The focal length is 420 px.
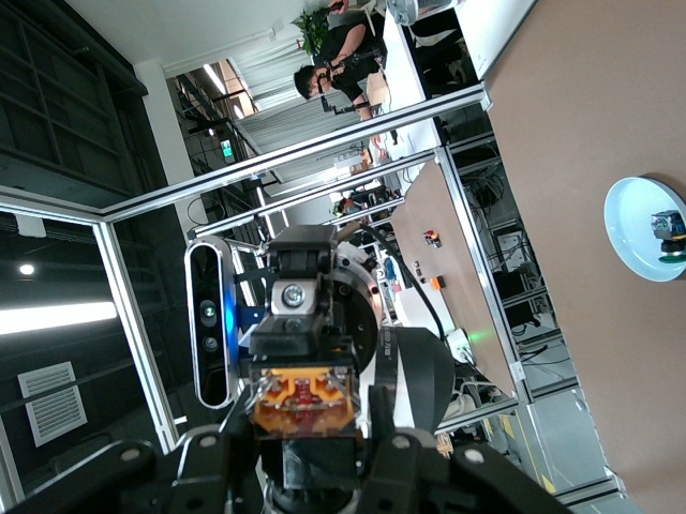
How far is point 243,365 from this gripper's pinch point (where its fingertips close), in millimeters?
153

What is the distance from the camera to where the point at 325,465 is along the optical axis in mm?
130

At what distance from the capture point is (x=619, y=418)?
39.43 inches

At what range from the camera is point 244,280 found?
0.296m

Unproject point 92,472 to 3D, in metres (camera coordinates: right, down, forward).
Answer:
(-0.063, 0.053, 0.102)

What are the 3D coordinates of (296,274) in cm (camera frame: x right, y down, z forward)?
(-2.1, 0.7, 17.4)

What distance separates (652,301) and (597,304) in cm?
18.8

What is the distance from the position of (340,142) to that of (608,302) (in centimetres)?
78.4

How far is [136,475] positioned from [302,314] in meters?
0.073

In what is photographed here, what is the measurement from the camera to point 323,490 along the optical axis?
13.4 centimetres

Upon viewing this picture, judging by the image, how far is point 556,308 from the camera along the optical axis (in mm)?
1155

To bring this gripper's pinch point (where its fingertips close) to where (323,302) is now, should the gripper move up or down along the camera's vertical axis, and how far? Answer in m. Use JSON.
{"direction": "up", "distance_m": 0.042}

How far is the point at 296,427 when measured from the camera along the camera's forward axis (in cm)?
13.0

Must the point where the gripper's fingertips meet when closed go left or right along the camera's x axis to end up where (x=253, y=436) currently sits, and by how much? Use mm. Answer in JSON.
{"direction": "left", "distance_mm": 19}

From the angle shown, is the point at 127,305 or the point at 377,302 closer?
the point at 377,302

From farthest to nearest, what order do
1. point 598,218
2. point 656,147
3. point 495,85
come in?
1. point 495,85
2. point 598,218
3. point 656,147

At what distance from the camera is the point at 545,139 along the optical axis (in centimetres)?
94.2

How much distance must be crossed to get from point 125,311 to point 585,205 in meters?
1.199

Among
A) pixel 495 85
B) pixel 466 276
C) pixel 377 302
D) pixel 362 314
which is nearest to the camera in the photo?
pixel 362 314

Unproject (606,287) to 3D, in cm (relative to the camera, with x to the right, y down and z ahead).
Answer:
(56.2, 6.2, 88.9)

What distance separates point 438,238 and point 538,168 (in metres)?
1.335

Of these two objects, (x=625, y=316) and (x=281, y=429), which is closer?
(x=281, y=429)

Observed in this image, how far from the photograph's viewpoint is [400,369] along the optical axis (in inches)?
16.11

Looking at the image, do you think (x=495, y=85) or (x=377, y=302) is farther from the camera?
(x=495, y=85)

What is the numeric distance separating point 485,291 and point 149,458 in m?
1.805

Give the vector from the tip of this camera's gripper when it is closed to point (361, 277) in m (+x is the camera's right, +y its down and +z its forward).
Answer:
(0.022, -0.046, 0.126)

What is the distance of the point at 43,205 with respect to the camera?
41.98 inches
